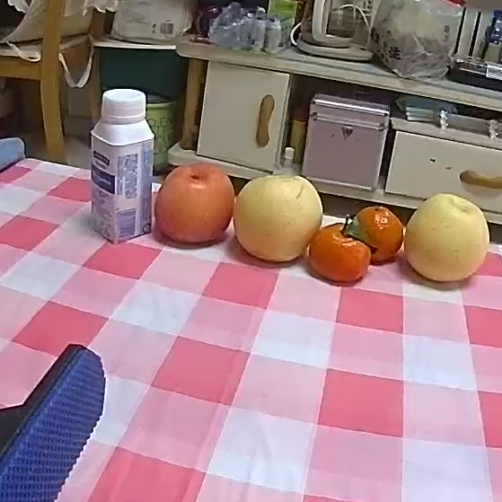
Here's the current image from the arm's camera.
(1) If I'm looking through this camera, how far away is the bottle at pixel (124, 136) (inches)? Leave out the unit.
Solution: 18.0
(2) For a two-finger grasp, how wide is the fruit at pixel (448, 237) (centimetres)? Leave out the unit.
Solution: 7.7
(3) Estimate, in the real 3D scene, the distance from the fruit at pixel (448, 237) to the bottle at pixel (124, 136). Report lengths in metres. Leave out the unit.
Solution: 0.299
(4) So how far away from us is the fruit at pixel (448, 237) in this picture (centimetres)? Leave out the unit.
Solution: 48.5
